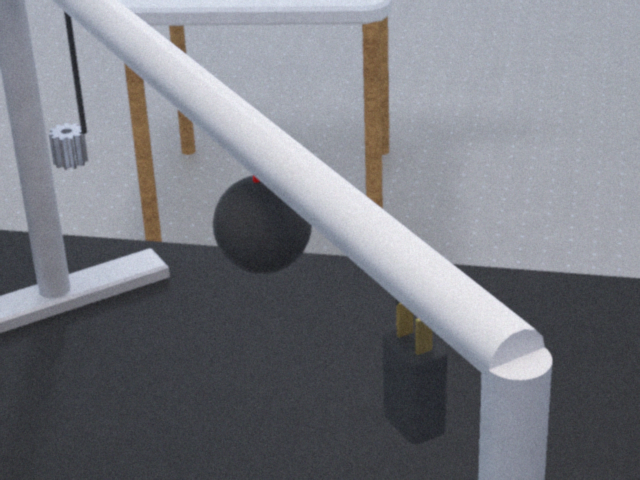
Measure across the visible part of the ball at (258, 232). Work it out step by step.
Real size ≈ 4.1 cm
Edges: (219, 199), (292, 262)
Size in pixels = sqrt((292 - 219)^2 + (262 - 199)^2) = 96 px
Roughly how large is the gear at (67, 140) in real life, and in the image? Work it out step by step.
Real size ≈ 2.5 cm
Edges: (65, 123), (71, 167)
Size in pixels = sqrt((71 - 65)^2 + (167 - 123)^2) = 44 px
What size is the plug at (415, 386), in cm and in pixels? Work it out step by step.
Real size ≈ 4.4 cm
Edges: (414, 324), (416, 444)
Size in pixels = sqrt((416 - 414)^2 + (444 - 324)^2) = 120 px
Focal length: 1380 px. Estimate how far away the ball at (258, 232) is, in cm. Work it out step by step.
Distance from the camera = focal length * real size / size in pixels = 1380 * 4.1 / 96 = 58.9 cm
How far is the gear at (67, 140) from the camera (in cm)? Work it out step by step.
Distance from the camera = focal length * real size / size in pixels = 1380 * 2.5 / 44 = 78.4 cm
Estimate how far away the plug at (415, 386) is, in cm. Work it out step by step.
Distance from the camera = focal length * real size / size in pixels = 1380 * 4.4 / 120 = 50.6 cm
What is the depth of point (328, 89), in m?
2.92
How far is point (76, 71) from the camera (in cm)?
76.1
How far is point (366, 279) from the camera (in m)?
0.97
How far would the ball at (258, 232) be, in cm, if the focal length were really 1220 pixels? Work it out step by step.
Distance from the camera = focal length * real size / size in pixels = 1220 * 4.1 / 96 = 52.1 cm
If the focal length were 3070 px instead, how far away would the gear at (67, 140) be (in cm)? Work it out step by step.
Distance from the camera = focal length * real size / size in pixels = 3070 * 2.5 / 44 = 174.4 cm
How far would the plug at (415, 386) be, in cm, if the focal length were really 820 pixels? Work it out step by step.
Distance from the camera = focal length * real size / size in pixels = 820 * 4.4 / 120 = 30.1 cm
